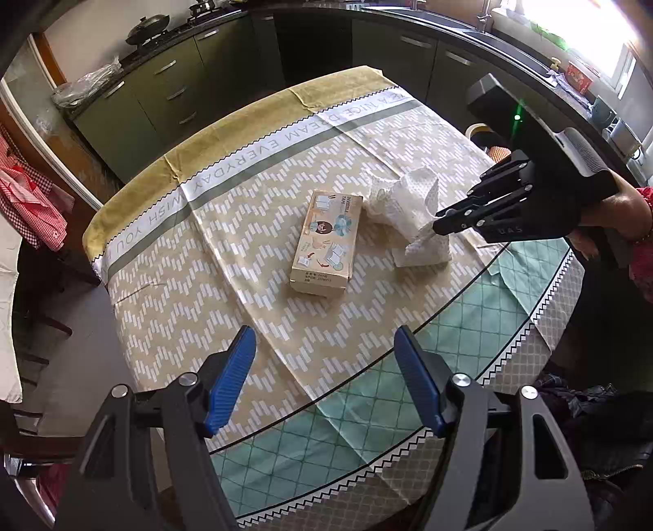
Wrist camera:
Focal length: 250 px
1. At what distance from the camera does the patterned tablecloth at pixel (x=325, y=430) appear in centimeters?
It's 19.7 centimetres away.
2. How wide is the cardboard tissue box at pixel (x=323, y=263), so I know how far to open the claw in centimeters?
Close to 5.7 centimetres.
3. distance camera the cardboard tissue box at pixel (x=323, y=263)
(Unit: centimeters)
24.4 centimetres, roughly.
